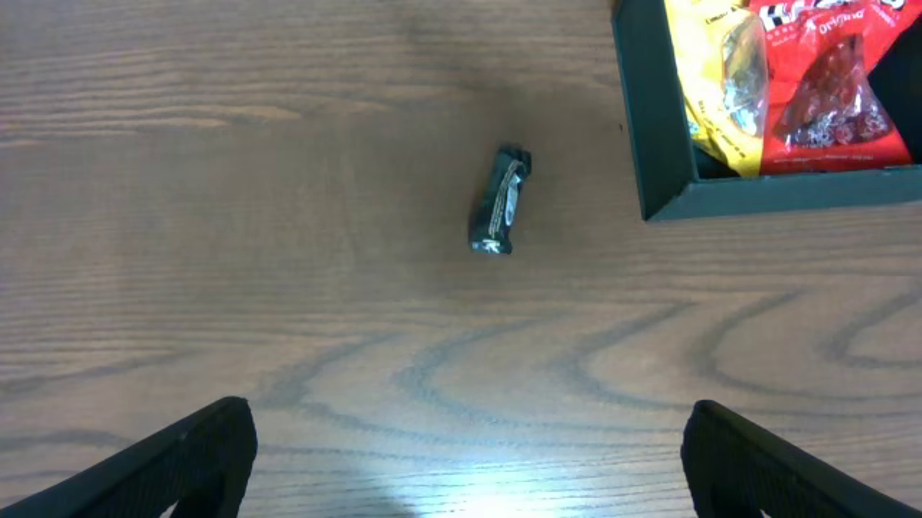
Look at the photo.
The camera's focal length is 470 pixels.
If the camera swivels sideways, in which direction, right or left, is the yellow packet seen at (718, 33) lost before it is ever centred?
left

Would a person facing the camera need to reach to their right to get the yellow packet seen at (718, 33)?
no

